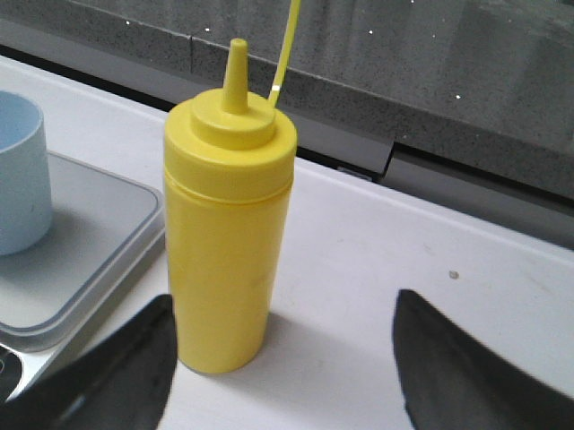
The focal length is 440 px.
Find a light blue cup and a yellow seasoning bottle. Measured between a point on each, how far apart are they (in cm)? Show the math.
Light blue cup: pixel (24, 178), depth: about 25.6 cm
Yellow seasoning bottle: pixel (230, 143), depth: about 18.1 cm
Offset across the image: about 12.7 cm
Depth offset = 25.6 - 18.1 = 7.5 cm
Total distance = sqrt(offset across the image^2 + depth offset^2) = sqrt(12.7^2 + 7.5^2) = 14.7 cm
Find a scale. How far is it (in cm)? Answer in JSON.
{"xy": [58, 281], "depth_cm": 27.2}
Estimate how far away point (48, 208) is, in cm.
29.4
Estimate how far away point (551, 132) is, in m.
0.397
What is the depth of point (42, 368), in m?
0.251
